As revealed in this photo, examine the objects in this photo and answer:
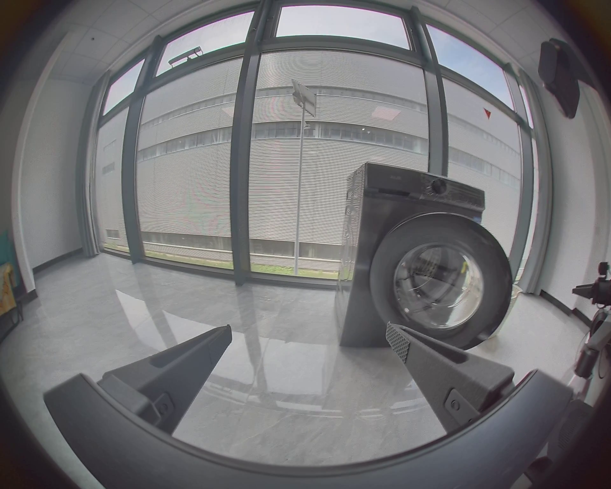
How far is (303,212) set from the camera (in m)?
1.233

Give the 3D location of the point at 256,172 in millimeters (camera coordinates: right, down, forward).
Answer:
(-367, -547, 1181)

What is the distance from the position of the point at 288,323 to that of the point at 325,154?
115.1cm

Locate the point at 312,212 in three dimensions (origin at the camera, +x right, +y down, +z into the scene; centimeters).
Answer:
(5.6, -23.9, 122.6)

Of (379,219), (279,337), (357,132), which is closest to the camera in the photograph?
(379,219)

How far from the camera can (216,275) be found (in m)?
1.355

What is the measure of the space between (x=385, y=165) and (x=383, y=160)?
73.2cm

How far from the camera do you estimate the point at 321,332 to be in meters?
0.841

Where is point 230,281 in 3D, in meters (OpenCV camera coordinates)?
(-0.631, 0.318, 1.324)

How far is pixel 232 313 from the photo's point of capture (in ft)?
3.063

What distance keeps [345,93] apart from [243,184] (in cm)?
104.2

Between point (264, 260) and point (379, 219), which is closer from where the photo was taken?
point (379, 219)

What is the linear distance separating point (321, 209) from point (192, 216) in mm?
1153

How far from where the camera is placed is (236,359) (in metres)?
0.625

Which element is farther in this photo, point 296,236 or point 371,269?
point 296,236

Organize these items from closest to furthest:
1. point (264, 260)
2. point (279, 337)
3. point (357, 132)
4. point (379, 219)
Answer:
1. point (379, 219)
2. point (279, 337)
3. point (357, 132)
4. point (264, 260)

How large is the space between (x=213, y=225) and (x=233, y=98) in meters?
1.093

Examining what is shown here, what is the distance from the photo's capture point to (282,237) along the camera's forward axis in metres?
1.303

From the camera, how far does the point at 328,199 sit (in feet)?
3.897

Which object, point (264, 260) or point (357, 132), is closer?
point (357, 132)

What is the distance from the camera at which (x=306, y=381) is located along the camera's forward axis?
1.830ft

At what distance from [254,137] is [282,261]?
1014 millimetres

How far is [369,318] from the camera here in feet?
2.184
